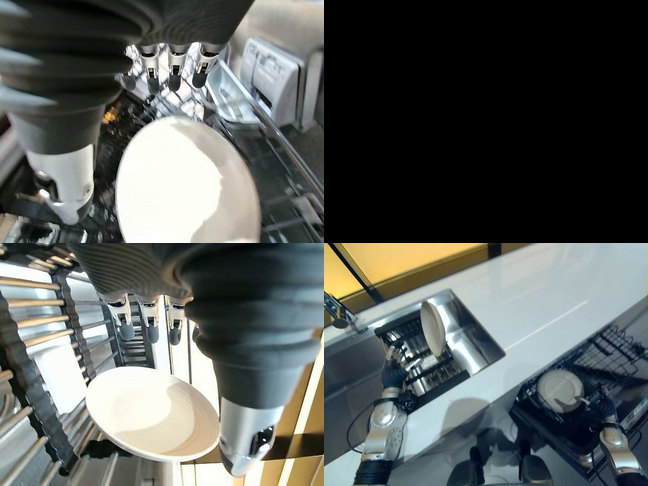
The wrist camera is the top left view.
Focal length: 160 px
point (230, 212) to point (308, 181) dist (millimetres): 74
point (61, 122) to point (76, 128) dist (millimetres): 7
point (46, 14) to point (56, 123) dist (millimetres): 36
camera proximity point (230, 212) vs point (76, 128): point (76, 128)
